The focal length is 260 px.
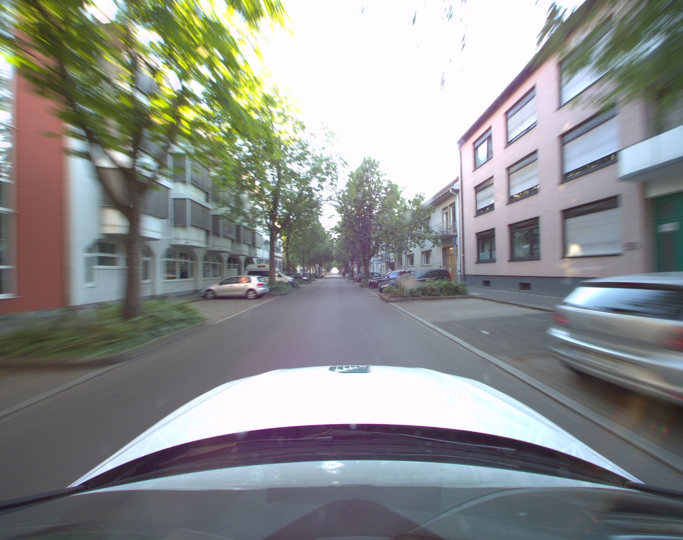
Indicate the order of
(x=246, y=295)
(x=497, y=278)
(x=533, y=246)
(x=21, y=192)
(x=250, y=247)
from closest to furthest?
(x=21, y=192)
(x=533, y=246)
(x=497, y=278)
(x=246, y=295)
(x=250, y=247)

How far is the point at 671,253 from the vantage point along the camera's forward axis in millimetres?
7350

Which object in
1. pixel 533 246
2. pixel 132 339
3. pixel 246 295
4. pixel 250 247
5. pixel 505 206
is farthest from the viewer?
pixel 250 247

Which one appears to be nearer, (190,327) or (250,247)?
(190,327)

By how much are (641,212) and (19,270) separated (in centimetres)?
2026

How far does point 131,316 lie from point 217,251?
56.9 feet

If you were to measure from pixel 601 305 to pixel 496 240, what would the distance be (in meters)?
13.0

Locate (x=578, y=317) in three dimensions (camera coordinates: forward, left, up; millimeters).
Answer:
(3186, -2894, -598)

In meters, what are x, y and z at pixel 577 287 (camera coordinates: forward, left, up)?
(3.54, -3.20, -0.25)

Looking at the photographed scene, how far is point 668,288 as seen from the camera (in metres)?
2.63

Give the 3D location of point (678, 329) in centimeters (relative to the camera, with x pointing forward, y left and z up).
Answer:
(238, -310, -56)

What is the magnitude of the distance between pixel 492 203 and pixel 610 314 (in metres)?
14.3

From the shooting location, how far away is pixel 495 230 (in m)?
14.6

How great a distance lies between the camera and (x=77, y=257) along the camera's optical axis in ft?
34.3

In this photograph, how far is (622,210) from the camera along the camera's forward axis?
26.8ft

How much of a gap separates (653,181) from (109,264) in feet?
71.3

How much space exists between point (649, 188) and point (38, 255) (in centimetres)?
2037

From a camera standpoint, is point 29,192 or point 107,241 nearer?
point 29,192

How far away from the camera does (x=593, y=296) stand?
10.3ft

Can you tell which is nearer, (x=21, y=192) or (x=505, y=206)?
(x=21, y=192)

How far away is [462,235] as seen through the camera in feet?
60.7

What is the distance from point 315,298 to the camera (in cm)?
1578

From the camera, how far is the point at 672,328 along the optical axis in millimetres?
2418
